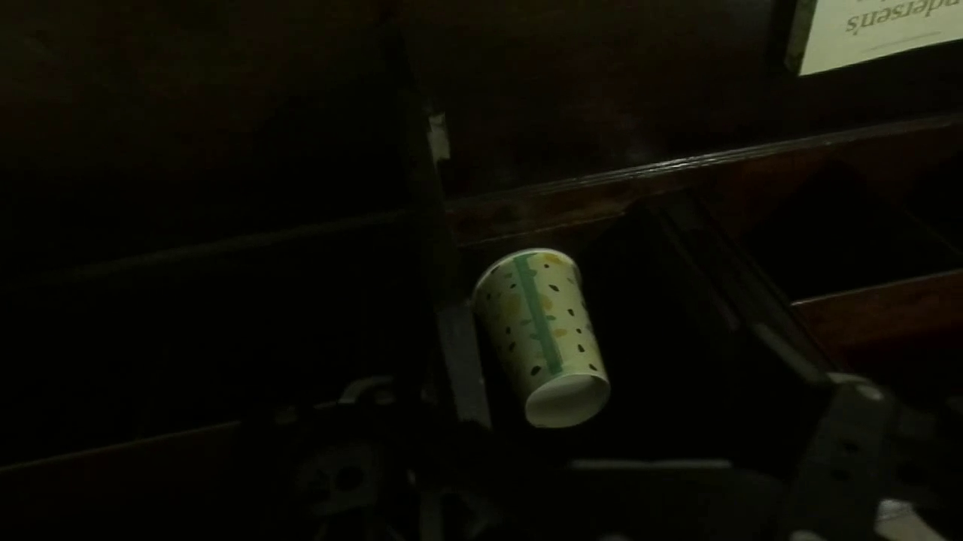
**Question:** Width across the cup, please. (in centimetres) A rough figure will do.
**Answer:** 7 centimeters

